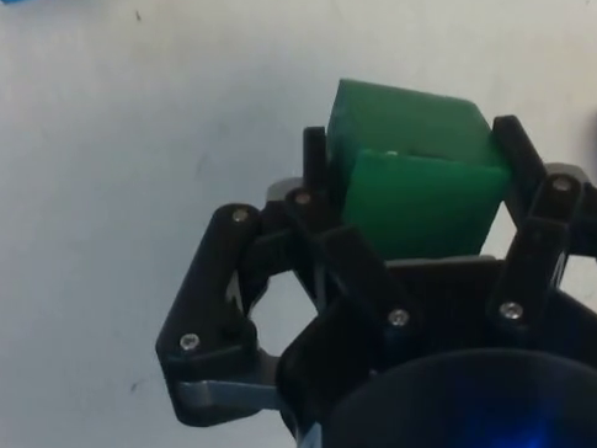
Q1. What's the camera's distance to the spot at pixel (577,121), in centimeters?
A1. 40.9 cm.

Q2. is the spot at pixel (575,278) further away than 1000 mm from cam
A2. No.

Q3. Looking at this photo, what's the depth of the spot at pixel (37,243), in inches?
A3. 17.0 in.

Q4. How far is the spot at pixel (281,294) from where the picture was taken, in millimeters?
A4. 463 mm.

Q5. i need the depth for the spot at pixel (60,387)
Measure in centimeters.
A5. 49.7 cm.

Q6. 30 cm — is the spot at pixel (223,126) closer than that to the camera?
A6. No.

